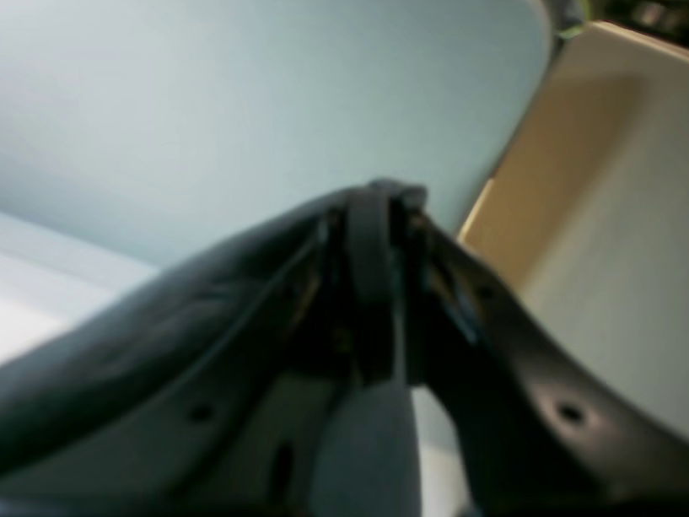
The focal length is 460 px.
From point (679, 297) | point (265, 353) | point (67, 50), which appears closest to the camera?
point (265, 353)

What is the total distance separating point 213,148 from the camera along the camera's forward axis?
0.534 m

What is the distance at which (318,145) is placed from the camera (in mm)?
508

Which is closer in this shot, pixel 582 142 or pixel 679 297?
pixel 679 297

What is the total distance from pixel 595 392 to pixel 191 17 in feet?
1.708

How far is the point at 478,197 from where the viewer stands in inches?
19.97

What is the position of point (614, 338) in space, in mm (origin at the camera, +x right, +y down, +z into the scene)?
(262, 78, 423)

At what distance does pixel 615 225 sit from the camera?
1.508ft

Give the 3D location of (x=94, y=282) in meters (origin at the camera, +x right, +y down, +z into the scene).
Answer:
(-0.296, 0.029, 0.587)

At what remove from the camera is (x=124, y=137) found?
550 mm

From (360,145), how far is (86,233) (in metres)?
0.377

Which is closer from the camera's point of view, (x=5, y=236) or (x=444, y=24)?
(x=444, y=24)

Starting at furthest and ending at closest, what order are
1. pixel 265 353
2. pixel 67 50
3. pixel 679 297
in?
pixel 67 50 → pixel 679 297 → pixel 265 353

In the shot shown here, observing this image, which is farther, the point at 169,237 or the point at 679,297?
the point at 169,237

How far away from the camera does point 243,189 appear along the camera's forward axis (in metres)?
0.550

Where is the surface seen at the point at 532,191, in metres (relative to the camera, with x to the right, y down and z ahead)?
(0.264, -0.095, 0.623)

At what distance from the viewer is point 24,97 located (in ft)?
1.804

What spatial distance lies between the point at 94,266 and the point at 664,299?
24.93 inches

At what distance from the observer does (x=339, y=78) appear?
472mm

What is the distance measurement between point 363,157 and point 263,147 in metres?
0.112

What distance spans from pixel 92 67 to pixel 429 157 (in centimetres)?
37.2

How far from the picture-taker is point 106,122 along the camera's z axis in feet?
1.787

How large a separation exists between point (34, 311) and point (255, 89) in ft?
1.101
